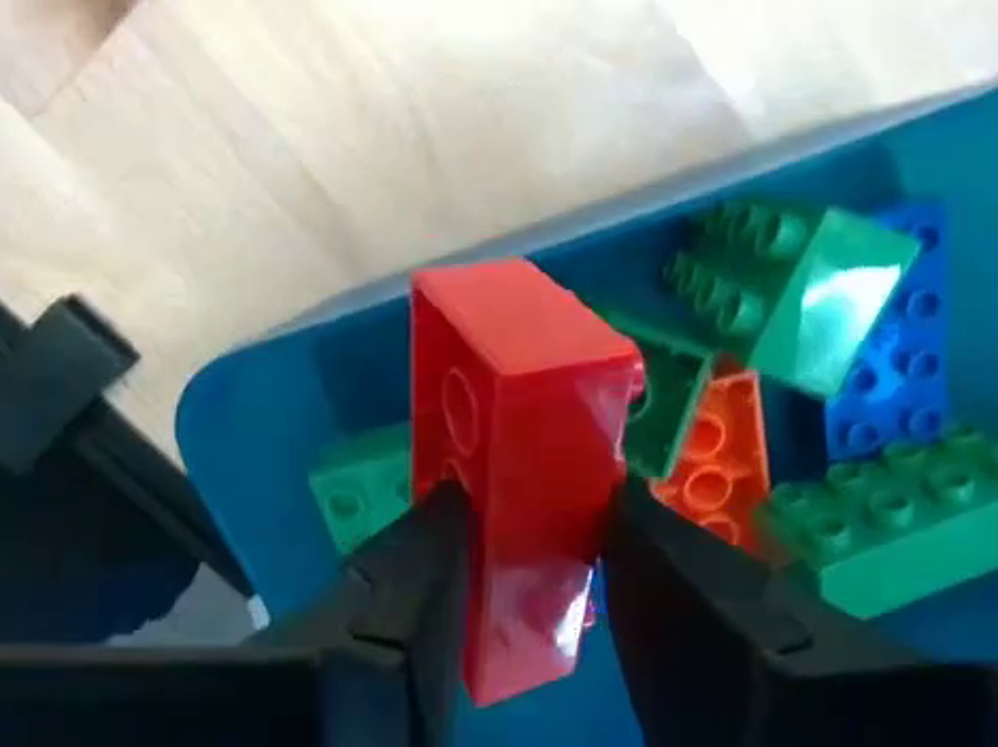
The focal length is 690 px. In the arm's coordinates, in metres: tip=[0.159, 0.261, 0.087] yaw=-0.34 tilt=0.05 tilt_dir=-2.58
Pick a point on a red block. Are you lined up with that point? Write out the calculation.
Red block: at (526, 373)
Going straight down, the gripper lands at: (541, 503)
Offset right in the image ~ -0.003 m
Offset up in the image ~ 0.027 m
Image right, in the arm's axes = (cos(yaw), sin(yaw)) = (cos(-0.34), sin(-0.34)) = (0.943, -0.333)
Image up, in the arm's axes = (-sin(yaw), cos(yaw)) = (0.333, 0.943)
Move = offset right * image right + offset up * image up = -0.003 * (0.943, -0.333) + 0.027 * (0.333, 0.943) = (0.006, 0.026) m
New position = tip + move = (0.159, 0.261) + (0.006, 0.026) = (0.165, 0.287) m
Distance to move = sqrt(0.006**2 + 0.026**2) = 0.027 m
Lined up (within 0.02 m)? 0.027 >= 0.02, so no
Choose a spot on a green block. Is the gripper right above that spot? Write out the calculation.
Green block: at (924, 518)
Going straight down, the gripper lands at: (541, 503)
Offset right in the image ~ 0.090 m
Offset up in the image ~ -0.027 m
Image right, in the arm's axes = (cos(yaw), sin(yaw)) = (cos(-0.34), sin(-0.34)) = (0.943, -0.333)
Image up, in the arm's axes = (-sin(yaw), cos(yaw)) = (0.333, 0.943)
Move = offset right * image right + offset up * image up = 0.090 * (0.943, -0.333) + (-0.027) * (0.333, 0.943) = (0.076, -0.055) m
New position = tip + move = (0.159, 0.261) + (0.076, -0.055) = (0.235, 0.206) m
Distance to move = sqrt(0.076**2 + (-0.055)**2) = 0.094 m
Lined up (within 0.02 m)? 0.094 >= 0.02, so no
